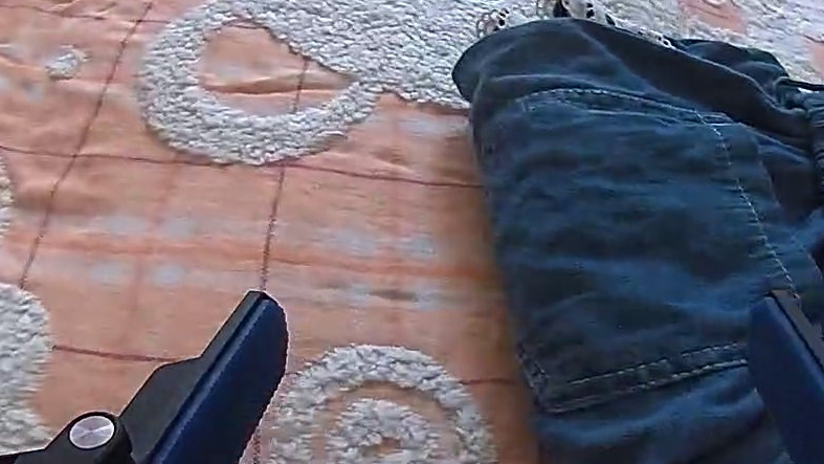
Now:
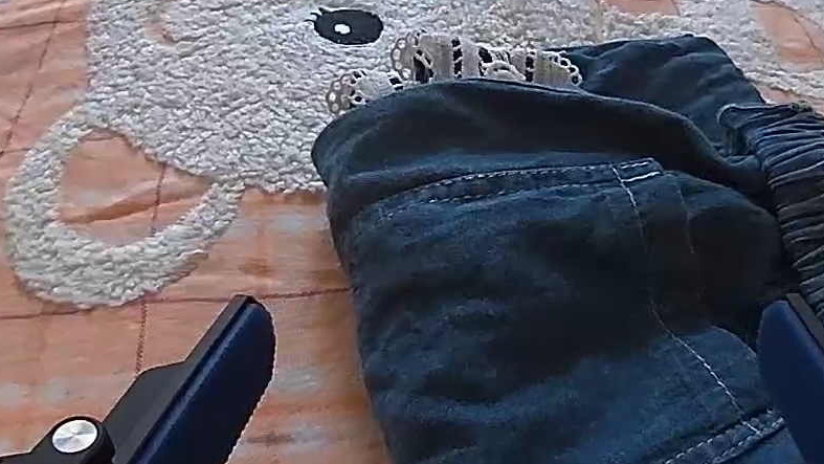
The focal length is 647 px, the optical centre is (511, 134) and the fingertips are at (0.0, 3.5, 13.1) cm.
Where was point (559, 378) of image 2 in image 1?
[664, 250]
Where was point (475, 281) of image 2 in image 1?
[601, 164]
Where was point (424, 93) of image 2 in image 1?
[564, 24]
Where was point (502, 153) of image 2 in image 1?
[619, 82]
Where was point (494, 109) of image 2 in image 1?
[616, 49]
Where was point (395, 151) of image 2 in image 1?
[536, 62]
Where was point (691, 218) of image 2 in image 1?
[760, 160]
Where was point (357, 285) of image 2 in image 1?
[492, 164]
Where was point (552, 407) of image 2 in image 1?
[659, 272]
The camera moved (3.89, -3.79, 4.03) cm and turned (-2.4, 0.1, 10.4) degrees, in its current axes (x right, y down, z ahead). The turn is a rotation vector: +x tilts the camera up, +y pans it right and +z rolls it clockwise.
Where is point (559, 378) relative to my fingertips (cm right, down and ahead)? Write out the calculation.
In image 1: (664, 250)
Lens distortion: small
With the camera's turn undone = (664, 250) rotated by (2.4, -0.1, -10.4) degrees = (678, 193)
Shift in y = 193 − 378 = -185 px
Pixels from centre = 193 − 134 = 59 px
Depth = (focal length × move down − pixels from centre × move ahead) ÷ shift = (647 × (-3.79) − 59 × 4.03) ÷ (-185) = (-2452.13 − 237.77) ÷ (-185) = -2689.9 ÷ (-185) = 14.5 cm
Right of the camera ≈ 1.1 cm
Down from the camera ≈ 5.8 cm
From the fingertips = (right, down, depth) − fingertips = (1.1, 5.8, 14.5) − (0.0, 3.5, 13.1) = (1.1, 2.3, 1.4) cm
Between the fingers? no
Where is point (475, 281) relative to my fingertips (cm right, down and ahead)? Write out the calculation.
In image 1: (601, 164)
Lens distortion: small
With the camera's turn undone = (601, 164) rotated by (2.4, -0.1, -10.4) degrees = (601, 120)
Shift in y = 120 − 281 = -161 px
Pixels from centre = 120 − 134 = -14 px
Depth = (focal length × move down − pixels from centre × move ahead) ÷ shift = (647 × (-3.79) − (-14) × 4.03) ÷ (-161) = (-2452.13 − (-56.42)) ÷ (-161) = -2395.71 ÷ (-161) = 14.9 cm
Right of the camera = (x − centre x) × depth ÷ focal length = (475 − 511) × 14.9 ÷ 647 = -0.8 cm
Down from the camera = (y − centre y) × depth ÷ focal length = (281 − 134) × 14.9 ÷ 647 = 3.4 cm
From the fingertips = (right, down, depth) − fingertips = (-0.8, 3.4, 14.9) − (0.0, 3.5, 13.1) = (-0.8, -0.1, 1.8) cm
Between the fingers? no
